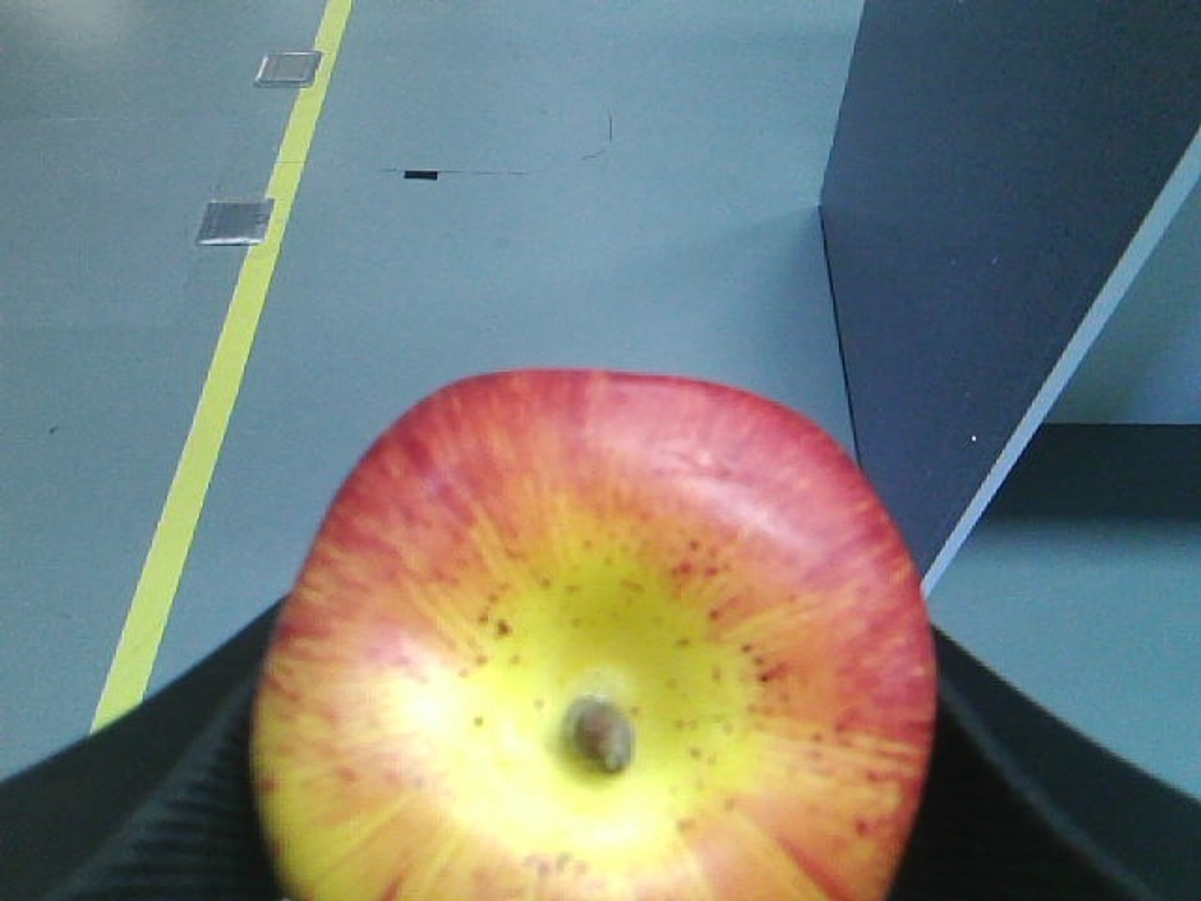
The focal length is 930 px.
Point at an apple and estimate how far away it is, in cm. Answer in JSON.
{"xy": [603, 648], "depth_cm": 9.3}
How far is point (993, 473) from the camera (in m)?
0.88
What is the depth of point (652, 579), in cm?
9.4
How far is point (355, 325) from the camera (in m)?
1.52
